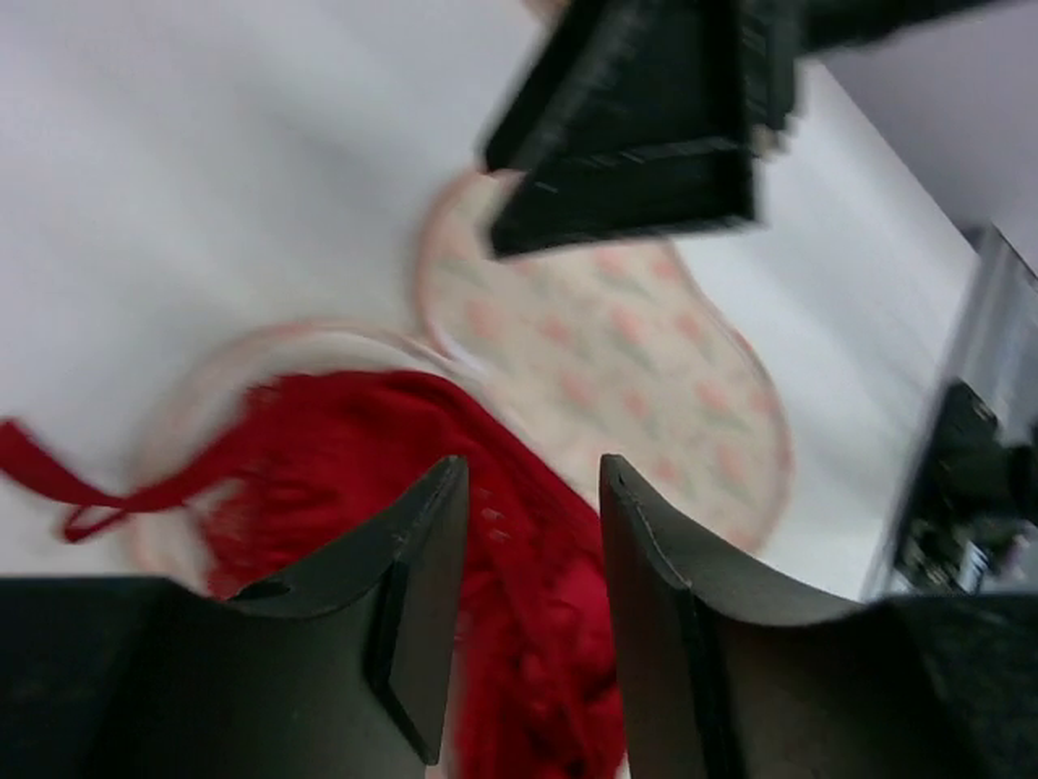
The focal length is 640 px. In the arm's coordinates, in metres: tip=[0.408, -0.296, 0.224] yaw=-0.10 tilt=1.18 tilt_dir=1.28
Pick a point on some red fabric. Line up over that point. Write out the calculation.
Red fabric: pixel (321, 450)
Going straight down, the gripper lands at: (369, 520)
Offset right in the picture ≈ -0.030 m
Offset up in the picture ≈ 0.029 m
Picture right, in the arm's axes = (cos(yaw), sin(yaw)) = (cos(-0.10), sin(-0.10)) = (0.995, -0.100)
Picture up, in the arm's axes = (-sin(yaw), cos(yaw)) = (0.100, 0.995)
Move = offset right * picture right + offset up * picture up = -0.030 * (0.995, -0.100) + 0.029 * (0.100, 0.995) = (-0.027, 0.032) m
Goal = tip + move = (0.408, -0.296) + (-0.027, 0.032) = (0.381, -0.264) m
Length of the move = sqrt((-0.027)^2 + 0.032^2) = 0.042 m
Lined up before moving (within 0.02 m)? 0.042 >= 0.02, so no
